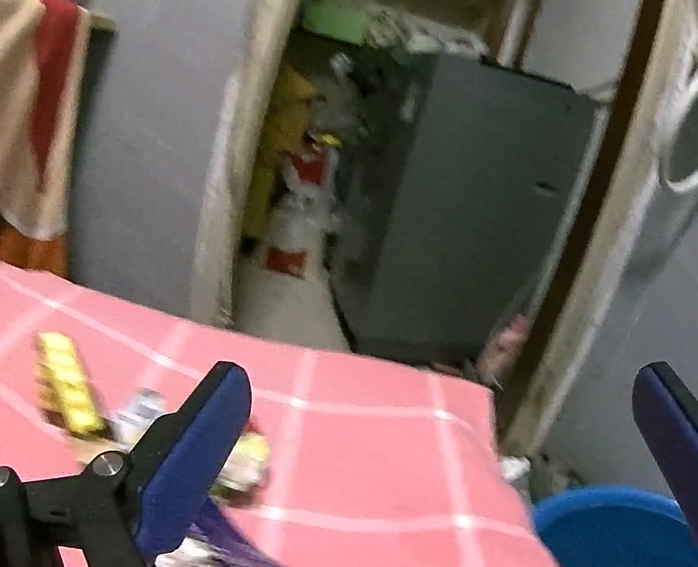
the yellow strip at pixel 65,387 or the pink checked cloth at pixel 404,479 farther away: the pink checked cloth
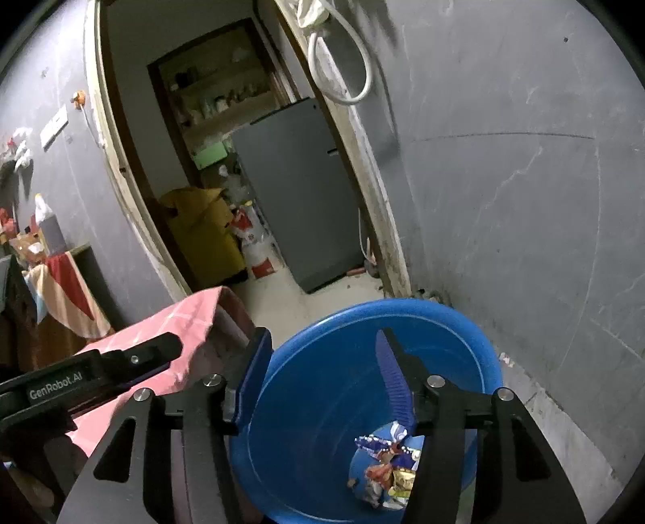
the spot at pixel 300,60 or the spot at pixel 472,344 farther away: the spot at pixel 300,60
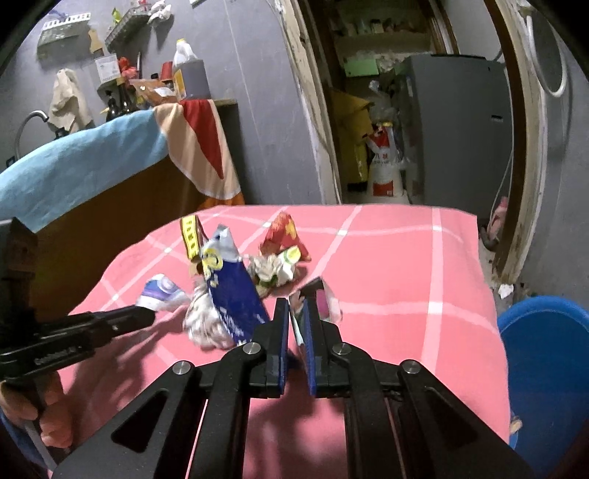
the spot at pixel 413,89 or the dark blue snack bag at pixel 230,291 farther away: the spot at pixel 413,89
